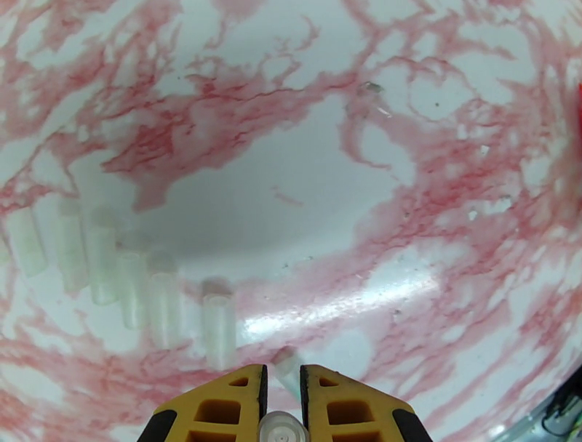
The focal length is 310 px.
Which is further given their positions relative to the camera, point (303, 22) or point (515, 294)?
point (515, 294)

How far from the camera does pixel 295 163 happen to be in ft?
0.43

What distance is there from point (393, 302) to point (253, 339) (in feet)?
0.25

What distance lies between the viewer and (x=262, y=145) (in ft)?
0.42

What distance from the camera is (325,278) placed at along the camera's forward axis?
14.5 centimetres

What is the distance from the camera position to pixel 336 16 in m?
0.12

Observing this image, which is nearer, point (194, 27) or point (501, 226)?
point (194, 27)

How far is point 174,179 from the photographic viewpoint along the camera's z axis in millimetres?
128

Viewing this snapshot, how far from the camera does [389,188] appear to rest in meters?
0.14

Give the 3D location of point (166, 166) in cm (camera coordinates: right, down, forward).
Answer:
(-5.2, -2.5, 12.6)

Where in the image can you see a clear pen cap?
[281,429]

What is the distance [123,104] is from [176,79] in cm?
2.7

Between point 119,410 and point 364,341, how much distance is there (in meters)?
0.17

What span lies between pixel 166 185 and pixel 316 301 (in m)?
0.09

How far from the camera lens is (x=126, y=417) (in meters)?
0.16

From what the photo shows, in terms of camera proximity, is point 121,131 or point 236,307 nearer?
point 121,131

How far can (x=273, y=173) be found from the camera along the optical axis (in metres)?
0.13

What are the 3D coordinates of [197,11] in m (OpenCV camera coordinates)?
(-0.040, -0.097, 0.111)
